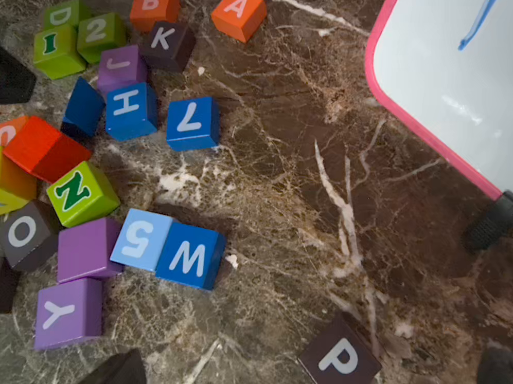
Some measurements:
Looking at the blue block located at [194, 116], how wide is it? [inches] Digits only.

1.3

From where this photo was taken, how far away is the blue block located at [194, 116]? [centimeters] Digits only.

22.7

